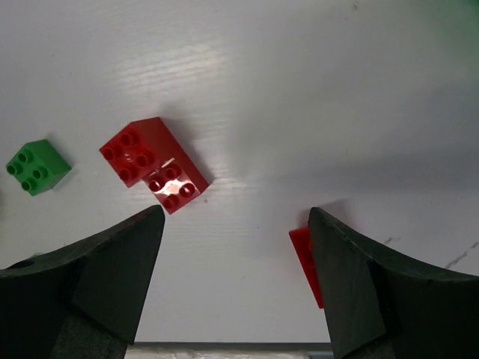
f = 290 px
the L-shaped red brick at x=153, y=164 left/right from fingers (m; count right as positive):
-0.053
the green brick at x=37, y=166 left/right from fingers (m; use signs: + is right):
-0.155
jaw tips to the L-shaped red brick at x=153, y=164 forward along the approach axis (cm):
4.2
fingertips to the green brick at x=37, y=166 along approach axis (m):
0.067
